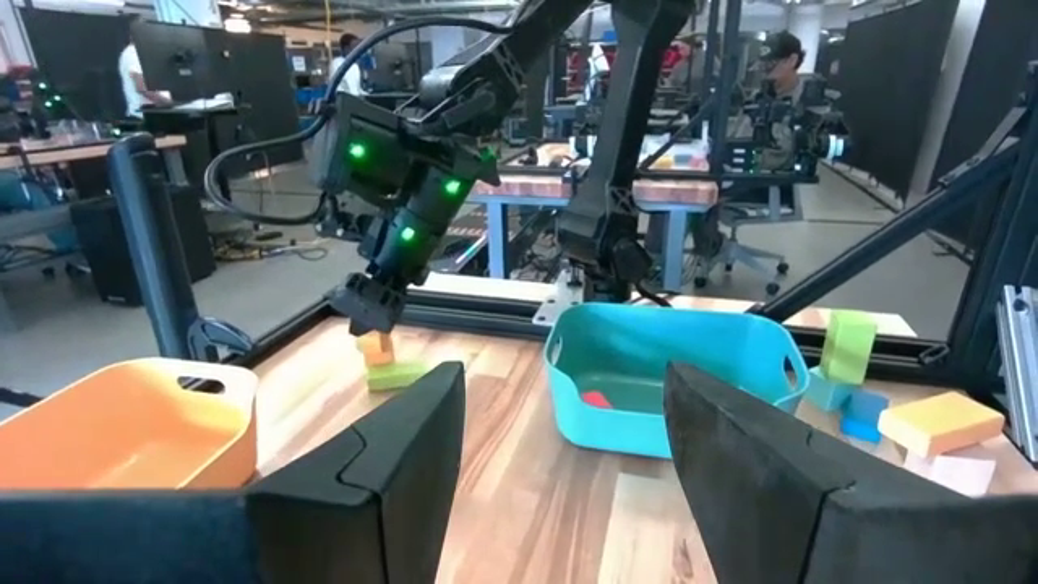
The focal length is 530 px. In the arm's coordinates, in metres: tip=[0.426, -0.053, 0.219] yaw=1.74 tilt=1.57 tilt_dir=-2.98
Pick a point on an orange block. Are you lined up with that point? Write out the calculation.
Orange block: pixel (938, 424)
Where the gripper would land if it went straight down: below the image
Error right in the image ≈ 0.226 m
Error up in the image ≈ 0.157 m
Image right, in the arm's axes = (cos(yaw), sin(yaw)) = (cos(1.74), sin(1.74)) = (-0.168, 0.986)
Image up, in the arm's axes = (-sin(yaw), cos(yaw)) = (-0.986, -0.168)
Move = error right * image right + error up * image up = 0.226 * (-0.168, 0.986) + 0.157 * (-0.986, -0.168) = (-0.193, 0.196) m
New position = tip + move = (0.426, -0.053) + (-0.193, 0.196) = (0.233, 0.143) m
Distance to move = sqrt((-0.193)^2 + 0.196^2) = 0.275 m
Lined up (within 0.02 m)? 0.275 >= 0.02, so no
